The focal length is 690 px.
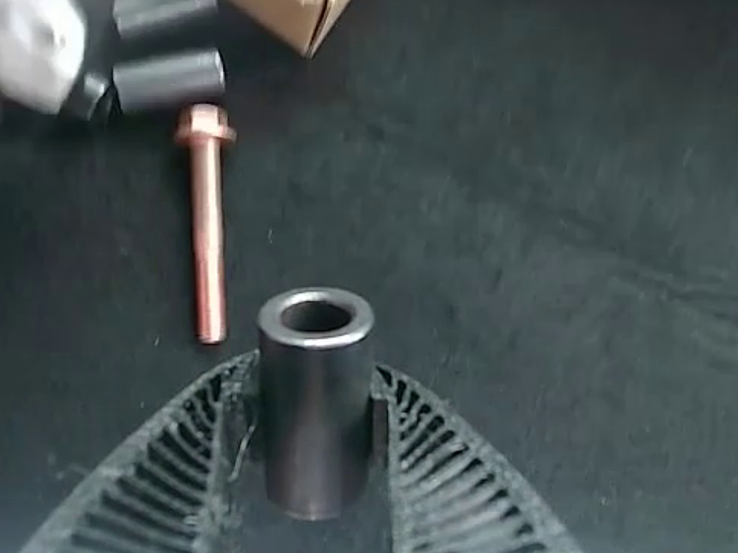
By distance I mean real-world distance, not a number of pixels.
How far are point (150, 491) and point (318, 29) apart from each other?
208 millimetres

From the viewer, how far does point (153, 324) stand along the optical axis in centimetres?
24.2

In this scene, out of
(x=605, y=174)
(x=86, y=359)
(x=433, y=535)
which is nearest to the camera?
(x=433, y=535)

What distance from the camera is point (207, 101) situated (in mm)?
257

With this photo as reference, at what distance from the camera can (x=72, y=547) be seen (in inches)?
3.30

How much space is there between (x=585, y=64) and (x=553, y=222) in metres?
0.074

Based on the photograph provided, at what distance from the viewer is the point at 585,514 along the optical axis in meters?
0.268

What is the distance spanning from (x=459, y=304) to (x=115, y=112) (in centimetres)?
14.8

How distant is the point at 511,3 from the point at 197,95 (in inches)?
5.63

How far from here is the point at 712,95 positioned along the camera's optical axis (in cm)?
31.9

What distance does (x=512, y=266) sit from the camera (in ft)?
0.918

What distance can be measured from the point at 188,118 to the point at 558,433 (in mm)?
183

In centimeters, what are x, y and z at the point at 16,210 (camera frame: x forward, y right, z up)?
(23.7, -12.3, 2.3)

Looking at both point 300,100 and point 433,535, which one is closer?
point 433,535

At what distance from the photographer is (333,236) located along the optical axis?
0.264 m

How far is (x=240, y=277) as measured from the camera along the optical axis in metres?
0.252

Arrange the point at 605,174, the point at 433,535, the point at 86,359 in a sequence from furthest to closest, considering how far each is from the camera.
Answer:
the point at 605,174 > the point at 86,359 > the point at 433,535

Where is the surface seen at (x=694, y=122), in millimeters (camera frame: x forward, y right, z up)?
(313, 143, 68)

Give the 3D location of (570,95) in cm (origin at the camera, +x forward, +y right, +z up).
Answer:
(30.1, 8.6, 7.7)

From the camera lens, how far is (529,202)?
287 mm

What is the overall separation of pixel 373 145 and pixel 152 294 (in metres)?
0.103

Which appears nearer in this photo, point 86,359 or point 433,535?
point 433,535

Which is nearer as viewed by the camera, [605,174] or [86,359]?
[86,359]
